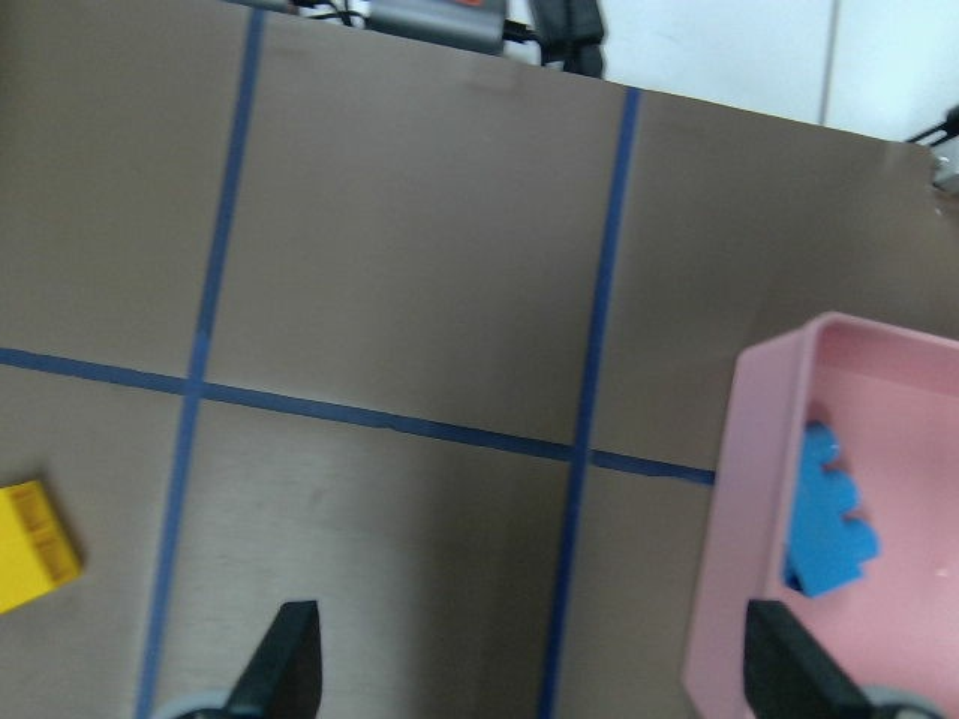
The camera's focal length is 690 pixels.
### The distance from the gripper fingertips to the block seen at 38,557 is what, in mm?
347 millimeters

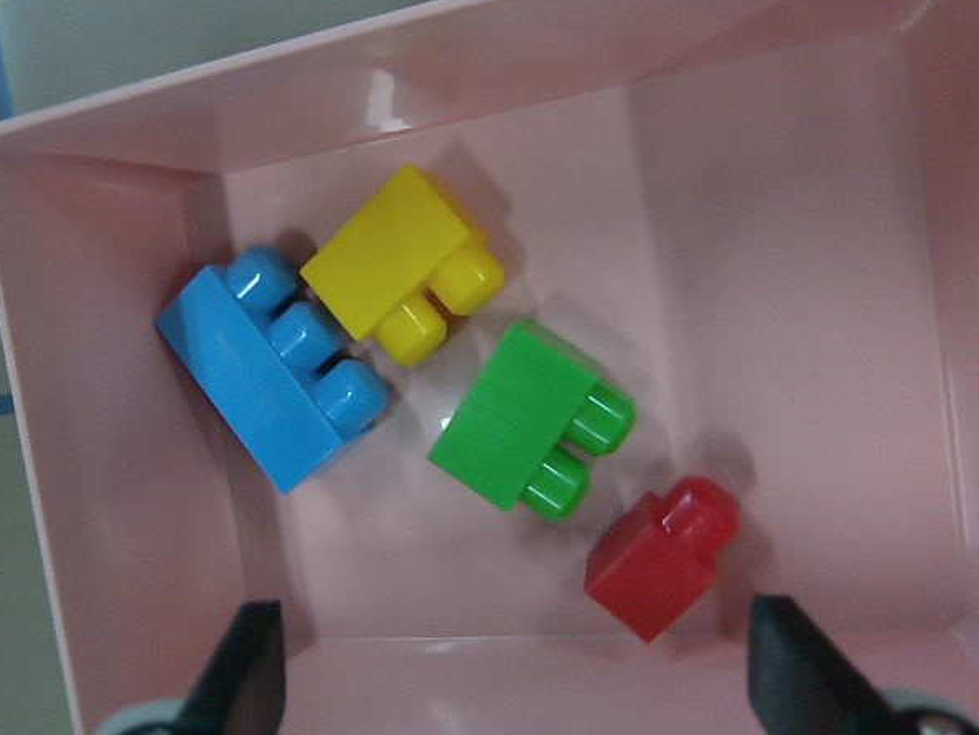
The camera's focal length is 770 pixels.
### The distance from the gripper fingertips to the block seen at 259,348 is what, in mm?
190 millimeters

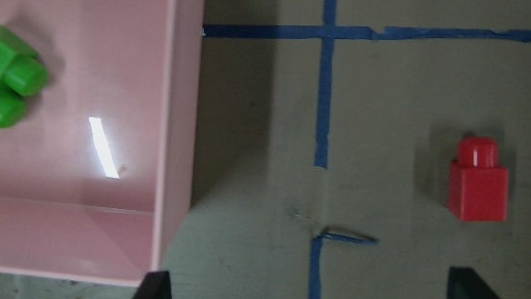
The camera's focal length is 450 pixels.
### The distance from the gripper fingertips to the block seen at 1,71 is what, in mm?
282 millimeters

